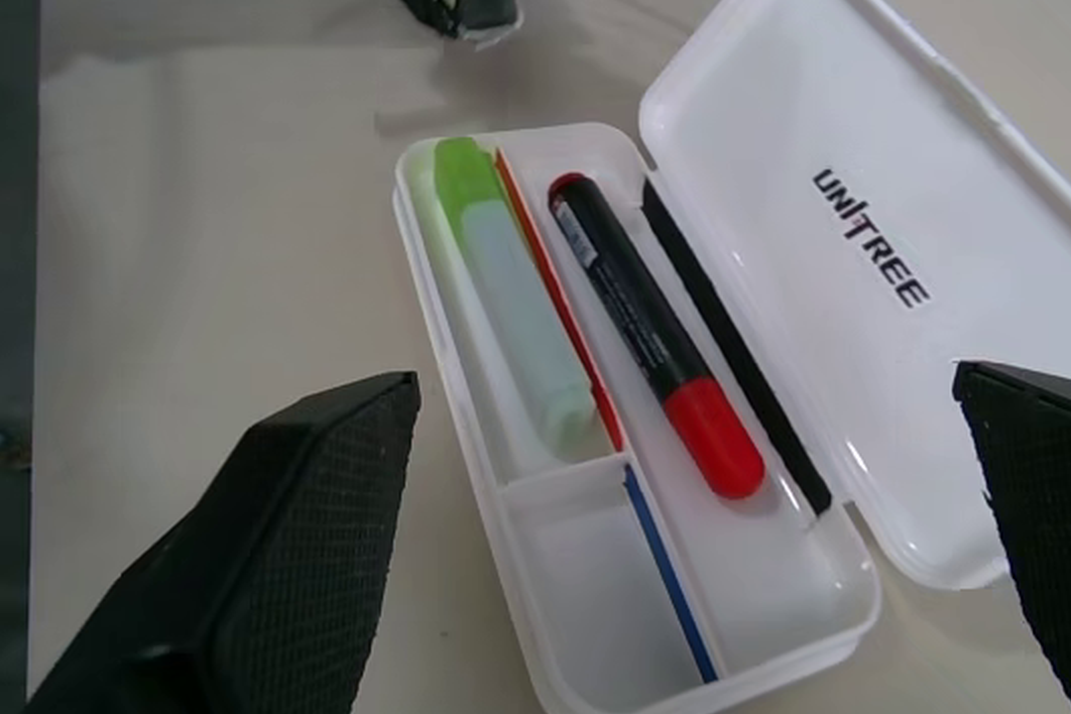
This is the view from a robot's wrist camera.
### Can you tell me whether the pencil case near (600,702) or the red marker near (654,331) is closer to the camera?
the pencil case

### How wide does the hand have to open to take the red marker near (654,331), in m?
0.017 meters

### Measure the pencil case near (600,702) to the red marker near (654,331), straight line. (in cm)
10.4 centimeters

